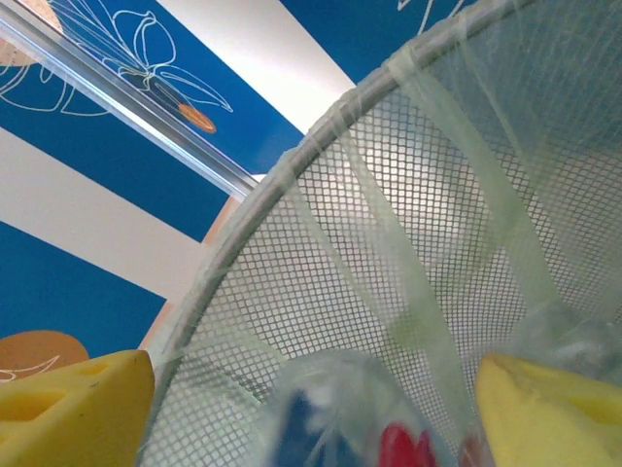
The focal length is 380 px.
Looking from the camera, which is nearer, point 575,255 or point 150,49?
point 575,255

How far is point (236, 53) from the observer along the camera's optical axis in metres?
0.333

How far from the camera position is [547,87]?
12.6cm

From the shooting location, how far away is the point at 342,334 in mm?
189

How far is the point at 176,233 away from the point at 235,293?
19.80 inches

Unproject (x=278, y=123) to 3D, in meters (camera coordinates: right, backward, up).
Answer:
(-0.034, -0.420, 0.121)

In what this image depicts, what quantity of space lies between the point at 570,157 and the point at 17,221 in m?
0.617

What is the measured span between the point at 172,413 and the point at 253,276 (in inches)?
2.45

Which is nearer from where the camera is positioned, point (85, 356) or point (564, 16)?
point (564, 16)

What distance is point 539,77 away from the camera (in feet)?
0.409

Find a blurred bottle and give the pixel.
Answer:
(330, 394)

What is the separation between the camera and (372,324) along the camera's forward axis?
7.74 inches

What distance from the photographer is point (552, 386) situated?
0.237 ft

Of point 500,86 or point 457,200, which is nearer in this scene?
point 500,86

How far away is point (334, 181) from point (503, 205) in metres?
0.078

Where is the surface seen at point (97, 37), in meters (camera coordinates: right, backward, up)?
(-0.251, -0.448, 0.232)

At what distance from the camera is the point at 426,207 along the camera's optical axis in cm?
17.3

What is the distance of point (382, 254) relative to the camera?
7.24 inches
